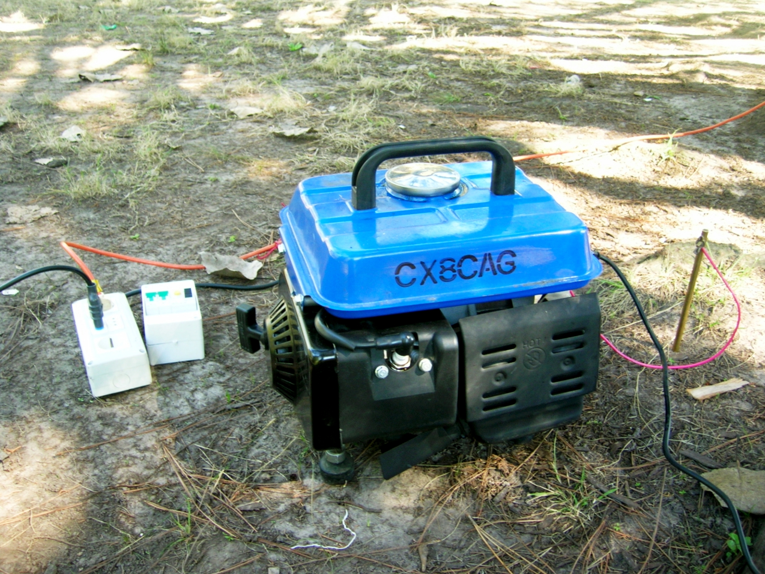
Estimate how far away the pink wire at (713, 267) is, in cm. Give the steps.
Edges: (620, 357), (723, 274)
Real span ~ 18.6 cm
Span in pixels = sqrt((723 - 620)**2 + (357 - 274)**2) = 132 px
Focal length ~ 820 px
Depth = focal length * real span / span in pixels = 820 * 18.6 / 132 = 115.5 cm
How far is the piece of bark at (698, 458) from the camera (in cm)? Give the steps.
Edges: (682, 449), (719, 468)
Real span ~ 5.1 cm
Span in pixels = sqrt((719 - 682)**2 + (468 - 449)**2) = 42 px
Depth = focal length * real span / span in pixels = 820 * 5.1 / 42 = 99.6 cm
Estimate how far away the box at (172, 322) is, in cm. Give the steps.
Edges: (167, 282), (176, 362)
Real span ~ 11.9 cm
Span in pixels = sqrt((176 - 167)**2 + (362 - 282)**2) = 81 px
Depth = focal length * real span / span in pixels = 820 * 11.9 / 81 = 120.5 cm
